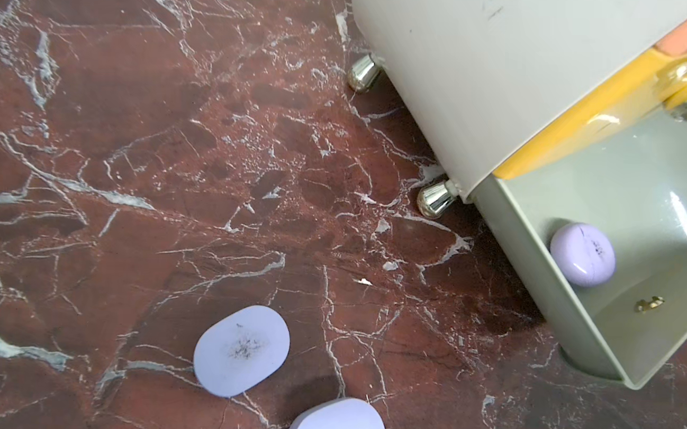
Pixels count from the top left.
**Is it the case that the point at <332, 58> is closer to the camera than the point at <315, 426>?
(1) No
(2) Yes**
1

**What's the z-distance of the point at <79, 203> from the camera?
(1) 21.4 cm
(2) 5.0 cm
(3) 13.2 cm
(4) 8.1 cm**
1

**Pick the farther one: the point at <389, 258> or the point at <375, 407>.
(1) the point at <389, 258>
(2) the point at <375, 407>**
1

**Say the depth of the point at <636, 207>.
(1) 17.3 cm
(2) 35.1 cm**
2

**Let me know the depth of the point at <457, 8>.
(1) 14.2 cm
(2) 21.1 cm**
2

